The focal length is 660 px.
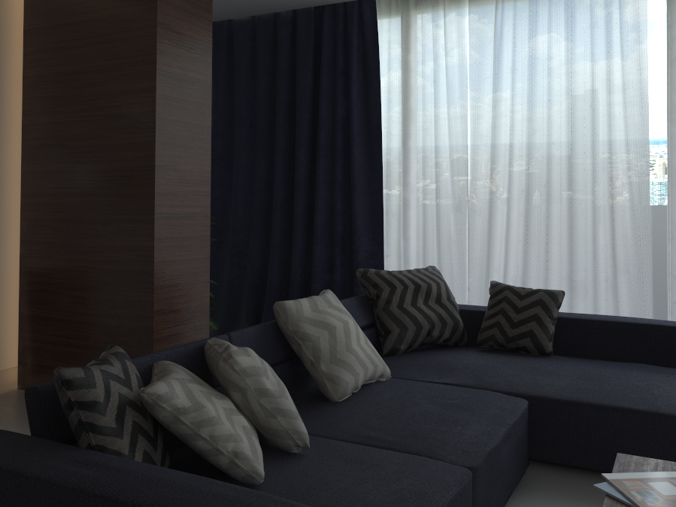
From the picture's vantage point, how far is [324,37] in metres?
4.72

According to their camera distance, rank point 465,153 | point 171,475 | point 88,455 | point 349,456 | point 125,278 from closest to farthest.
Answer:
point 171,475, point 88,455, point 349,456, point 125,278, point 465,153

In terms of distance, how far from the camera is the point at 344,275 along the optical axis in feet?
15.9

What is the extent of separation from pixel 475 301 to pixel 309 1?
2.40 metres

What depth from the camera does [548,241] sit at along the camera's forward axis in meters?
4.18

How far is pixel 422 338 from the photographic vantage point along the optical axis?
3529mm

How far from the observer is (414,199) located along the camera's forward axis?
4614 millimetres

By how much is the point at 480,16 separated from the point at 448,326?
82.9 inches

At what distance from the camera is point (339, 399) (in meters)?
2.62

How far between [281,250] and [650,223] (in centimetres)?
255

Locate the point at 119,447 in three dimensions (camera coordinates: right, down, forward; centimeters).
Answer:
(-53, 47, 167)

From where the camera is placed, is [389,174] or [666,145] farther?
[389,174]

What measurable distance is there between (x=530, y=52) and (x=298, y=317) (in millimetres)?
2497

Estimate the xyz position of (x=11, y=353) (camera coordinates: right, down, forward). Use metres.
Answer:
(-1.96, 0.59, 4.10)

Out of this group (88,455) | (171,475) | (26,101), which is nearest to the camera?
(171,475)

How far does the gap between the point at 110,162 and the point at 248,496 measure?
8.65ft

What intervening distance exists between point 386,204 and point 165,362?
2.82 m

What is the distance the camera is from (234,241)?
5208 mm

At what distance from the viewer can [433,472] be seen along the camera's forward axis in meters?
2.02

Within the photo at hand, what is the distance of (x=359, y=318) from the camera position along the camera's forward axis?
346cm

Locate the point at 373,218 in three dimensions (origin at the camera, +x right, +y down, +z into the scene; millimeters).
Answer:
(250, -249, 4694)

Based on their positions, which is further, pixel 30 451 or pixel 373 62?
pixel 373 62

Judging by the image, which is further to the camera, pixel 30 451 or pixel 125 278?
pixel 125 278
